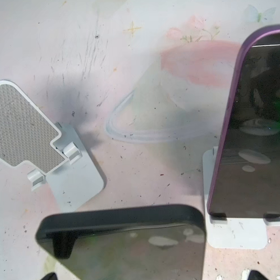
the taller white stand at column 237, row 236 left or right of hand: right
gripper advance to level with the taller white stand at column 237, row 236: 0.09m
